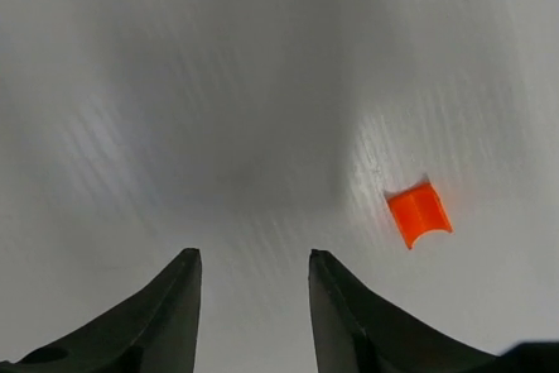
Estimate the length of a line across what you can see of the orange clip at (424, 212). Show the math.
True span ≈ 1.7 cm
Opposite edges: (396, 224), (442, 205)
Span in the image = √((442 − 396)² + (224 − 205)²) = 50 px
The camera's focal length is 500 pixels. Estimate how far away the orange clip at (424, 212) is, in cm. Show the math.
Depth = focal length × true span / span in the image = 500 × 1.7 / 50 = 17.0 cm
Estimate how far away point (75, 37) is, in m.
0.150
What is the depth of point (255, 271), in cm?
18.0
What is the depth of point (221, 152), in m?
0.163
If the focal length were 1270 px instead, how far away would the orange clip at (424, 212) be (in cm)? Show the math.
Depth = focal length × true span / span in the image = 1270 × 1.7 / 50 = 43.2 cm
